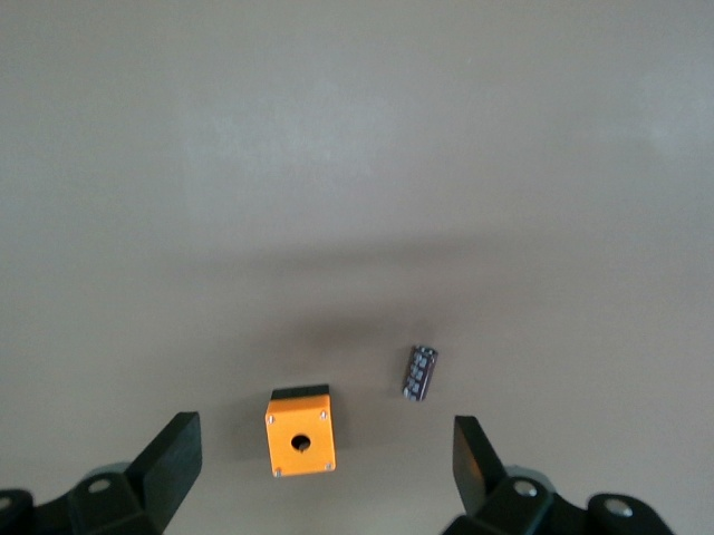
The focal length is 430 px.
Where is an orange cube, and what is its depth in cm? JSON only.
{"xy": [299, 430], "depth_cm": 48.4}
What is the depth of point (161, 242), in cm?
49.3
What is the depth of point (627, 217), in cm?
52.7
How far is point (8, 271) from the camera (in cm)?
48.7
